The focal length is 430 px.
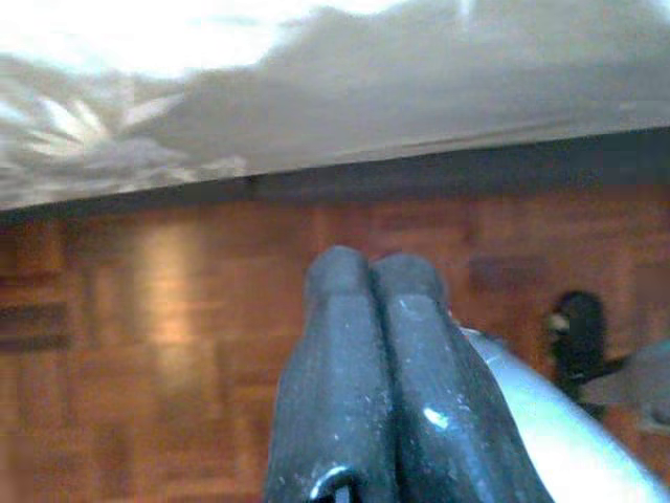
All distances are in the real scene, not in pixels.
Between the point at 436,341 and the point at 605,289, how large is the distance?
717 millimetres

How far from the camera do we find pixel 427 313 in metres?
0.07

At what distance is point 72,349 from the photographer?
2.408 ft

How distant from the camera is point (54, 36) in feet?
0.85

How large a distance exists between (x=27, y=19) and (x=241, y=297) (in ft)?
1.63

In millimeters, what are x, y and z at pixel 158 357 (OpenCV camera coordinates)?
(-300, 188, 720)

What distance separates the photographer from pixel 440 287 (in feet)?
0.28

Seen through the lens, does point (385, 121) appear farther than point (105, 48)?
Yes

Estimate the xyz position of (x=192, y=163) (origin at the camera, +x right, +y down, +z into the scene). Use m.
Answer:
(-0.121, -0.072, 0.359)

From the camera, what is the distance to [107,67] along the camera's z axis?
26.6 centimetres

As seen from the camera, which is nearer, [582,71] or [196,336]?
[582,71]

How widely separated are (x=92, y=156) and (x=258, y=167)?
13.5 cm

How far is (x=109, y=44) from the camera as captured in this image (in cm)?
26.0

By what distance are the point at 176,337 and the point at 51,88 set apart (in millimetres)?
516

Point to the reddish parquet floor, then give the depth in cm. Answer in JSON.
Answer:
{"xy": [157, 345], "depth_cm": 71.9}

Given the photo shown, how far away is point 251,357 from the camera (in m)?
0.71

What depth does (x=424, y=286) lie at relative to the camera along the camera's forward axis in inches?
3.11

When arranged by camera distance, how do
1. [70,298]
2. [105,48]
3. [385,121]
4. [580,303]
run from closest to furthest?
[105,48], [385,121], [580,303], [70,298]
